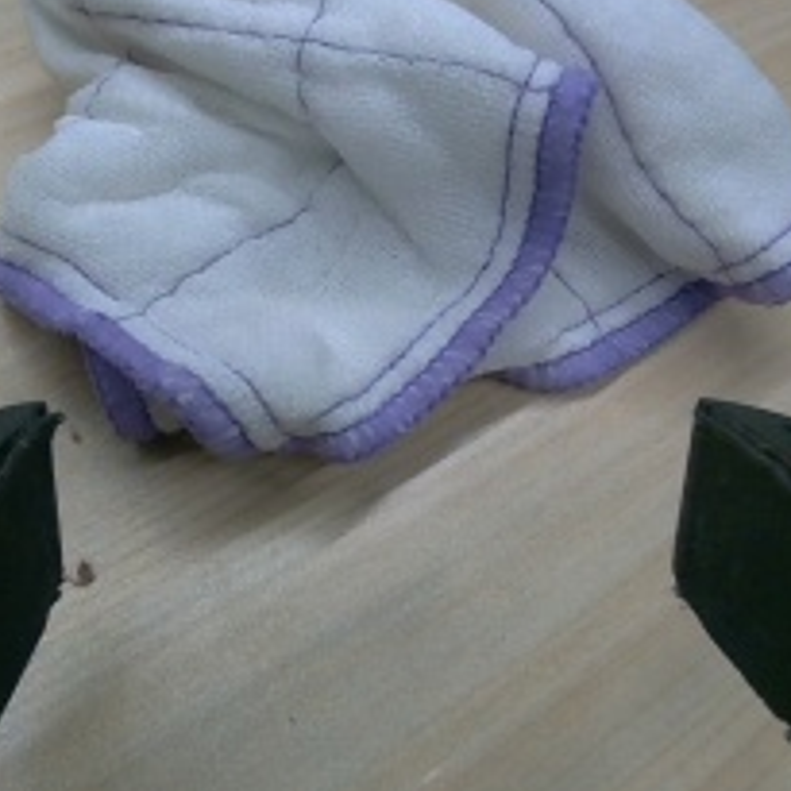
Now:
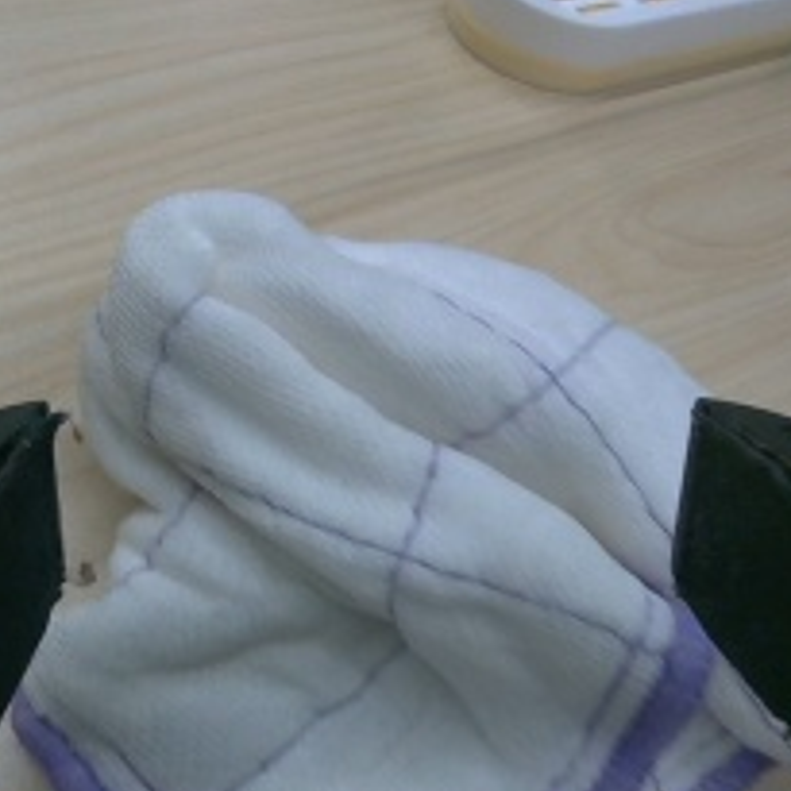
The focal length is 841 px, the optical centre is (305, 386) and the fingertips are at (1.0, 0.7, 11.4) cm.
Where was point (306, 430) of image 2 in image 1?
out of view
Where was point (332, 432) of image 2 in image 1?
out of view
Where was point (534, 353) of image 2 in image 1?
out of view
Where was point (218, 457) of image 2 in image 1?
out of view
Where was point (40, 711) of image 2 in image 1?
[2, 253]
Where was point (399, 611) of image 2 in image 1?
[310, 101]
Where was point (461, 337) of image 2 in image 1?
out of view
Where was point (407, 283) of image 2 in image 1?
out of view
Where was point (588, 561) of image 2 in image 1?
[480, 30]
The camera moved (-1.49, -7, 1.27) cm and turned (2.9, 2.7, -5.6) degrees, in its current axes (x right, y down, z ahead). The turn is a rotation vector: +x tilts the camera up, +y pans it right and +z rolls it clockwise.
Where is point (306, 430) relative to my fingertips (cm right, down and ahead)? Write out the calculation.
In image 1: out of view, so can't triangulate
Depth ≈ 12.3 cm
Right of the camera = (x − centre x) × depth ÷ focal length = (306 − 305) × 12.3 ÷ 841 = 0.0 cm
Down from the camera = (y − centre y) × depth ÷ focal length = (430 − 386) × 12.3 ÷ 841 = 0.6 cm
Offset = (right, down, depth) − fingertips = (0.0, 0.6, 12.3) − (1.0, 0.7, 11.4) = (-1.0, -0.1, 0.9) cm
Is that point where the fingertips would close? maybe
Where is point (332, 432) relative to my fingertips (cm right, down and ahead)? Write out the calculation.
In image 1: out of view, so can't triangulate
Depth ≈ 12.3 cm
Right of the camera = (x − centre x) × depth ÷ focal length = (332 − 305) × 12.3 ÷ 841 = 0.4 cm
Down from the camera = (y − centre y) × depth ÷ focal length = (432 − 386) × 12.3 ÷ 841 = 0.7 cm
Offset = (right, down, depth) − fingertips = (0.4, 0.7, 12.3) − (1.0, 0.7, 11.4) = (-0.6, 0.0, 0.9) cm
Is that point where the fingertips would close? maybe
